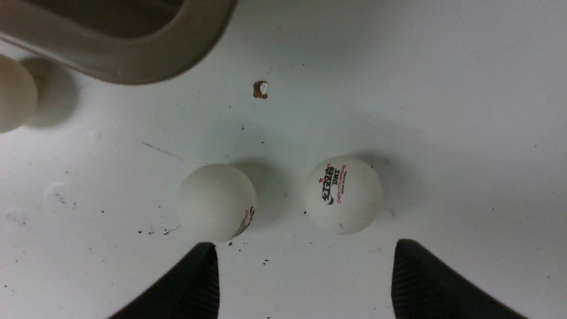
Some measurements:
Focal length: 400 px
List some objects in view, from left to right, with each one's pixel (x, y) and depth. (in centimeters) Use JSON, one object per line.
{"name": "white ping pong ball", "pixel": [18, 91], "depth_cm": 19.2}
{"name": "brown plastic container", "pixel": [122, 41], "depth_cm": 12.6}
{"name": "white ping pong ball", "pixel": [215, 203], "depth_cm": 18.9}
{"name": "white ping pong ball", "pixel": [343, 195], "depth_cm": 18.6}

